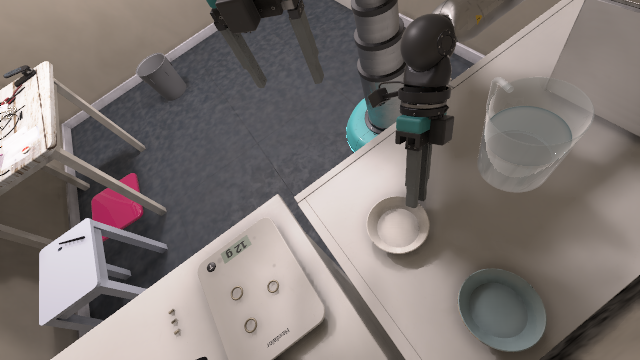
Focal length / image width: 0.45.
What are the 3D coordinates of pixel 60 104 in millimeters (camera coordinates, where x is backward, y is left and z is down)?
(-2410, 2091, -608)

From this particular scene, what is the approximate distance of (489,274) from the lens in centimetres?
41.4

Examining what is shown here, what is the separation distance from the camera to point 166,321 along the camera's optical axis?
0.545 m

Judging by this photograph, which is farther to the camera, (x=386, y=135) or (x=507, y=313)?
(x=386, y=135)

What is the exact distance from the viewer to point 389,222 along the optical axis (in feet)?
1.677

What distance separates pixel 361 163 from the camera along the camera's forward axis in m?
0.590

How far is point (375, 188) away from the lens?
55.5 cm

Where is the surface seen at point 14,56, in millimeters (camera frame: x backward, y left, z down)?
(-2083, 2128, -860)

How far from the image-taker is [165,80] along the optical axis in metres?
2.173

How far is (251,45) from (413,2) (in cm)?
125.7

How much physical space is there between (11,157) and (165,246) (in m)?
0.740

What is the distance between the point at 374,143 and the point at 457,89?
20.3 cm

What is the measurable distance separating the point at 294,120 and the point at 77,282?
127.8 cm

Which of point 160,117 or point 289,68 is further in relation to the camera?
point 160,117

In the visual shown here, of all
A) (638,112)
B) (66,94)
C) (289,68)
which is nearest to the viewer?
(638,112)

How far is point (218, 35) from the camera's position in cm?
261.0

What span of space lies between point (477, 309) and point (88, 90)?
3.073 m

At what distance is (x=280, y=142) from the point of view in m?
1.778

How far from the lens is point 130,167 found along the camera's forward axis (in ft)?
6.794

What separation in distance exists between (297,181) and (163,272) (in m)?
0.847

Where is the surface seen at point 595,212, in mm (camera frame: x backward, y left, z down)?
(-434, -400, 47)

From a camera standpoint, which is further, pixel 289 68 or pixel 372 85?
pixel 289 68

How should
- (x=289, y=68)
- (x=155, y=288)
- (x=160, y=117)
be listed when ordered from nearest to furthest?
(x=155, y=288)
(x=289, y=68)
(x=160, y=117)
